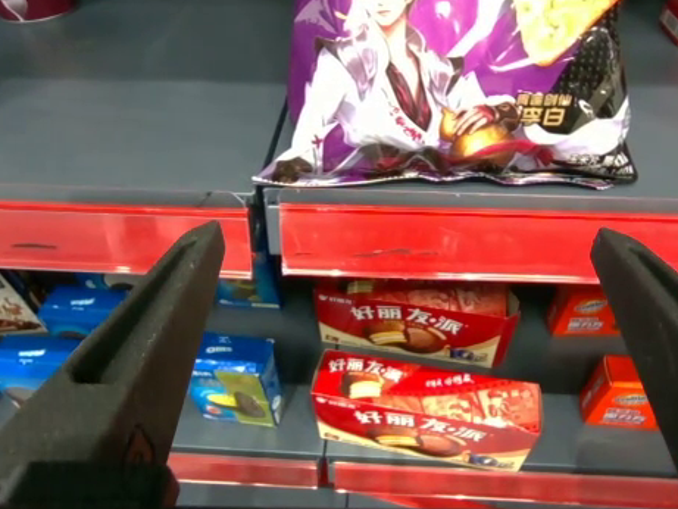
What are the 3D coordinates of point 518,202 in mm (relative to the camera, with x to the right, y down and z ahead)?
(91, -26, 239)

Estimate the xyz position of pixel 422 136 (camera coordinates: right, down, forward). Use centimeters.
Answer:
(3.8, -5.3, 21.5)

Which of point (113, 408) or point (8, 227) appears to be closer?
point (113, 408)

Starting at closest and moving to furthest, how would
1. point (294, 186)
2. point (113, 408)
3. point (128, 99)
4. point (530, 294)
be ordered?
point (113, 408) → point (294, 186) → point (128, 99) → point (530, 294)

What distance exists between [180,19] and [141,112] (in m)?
0.139

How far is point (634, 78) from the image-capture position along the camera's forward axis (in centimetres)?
31.0

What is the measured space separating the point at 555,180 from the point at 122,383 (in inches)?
8.70

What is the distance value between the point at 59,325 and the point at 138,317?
20.47 inches

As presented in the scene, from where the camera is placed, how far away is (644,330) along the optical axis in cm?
9.2

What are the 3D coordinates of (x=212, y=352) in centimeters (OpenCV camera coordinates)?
(-12.6, 9.9, 49.5)

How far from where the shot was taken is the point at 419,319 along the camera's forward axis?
55.1 cm

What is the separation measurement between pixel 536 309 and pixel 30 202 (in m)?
0.577

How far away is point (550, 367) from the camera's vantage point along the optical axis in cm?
58.4

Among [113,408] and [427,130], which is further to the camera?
[427,130]

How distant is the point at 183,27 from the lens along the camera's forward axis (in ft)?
1.304

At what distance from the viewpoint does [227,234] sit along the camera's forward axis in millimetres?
256

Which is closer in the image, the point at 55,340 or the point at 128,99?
the point at 128,99

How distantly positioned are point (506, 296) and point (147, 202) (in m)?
0.399

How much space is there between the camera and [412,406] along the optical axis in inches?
18.39

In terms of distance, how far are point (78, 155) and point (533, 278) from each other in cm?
26.2

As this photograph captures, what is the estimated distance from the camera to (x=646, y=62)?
324 millimetres

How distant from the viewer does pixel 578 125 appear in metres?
0.212

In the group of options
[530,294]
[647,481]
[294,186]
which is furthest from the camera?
[530,294]
